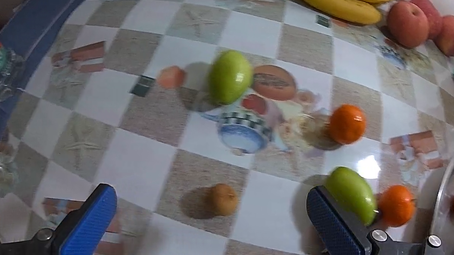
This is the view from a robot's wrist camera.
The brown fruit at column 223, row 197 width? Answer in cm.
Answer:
2.1
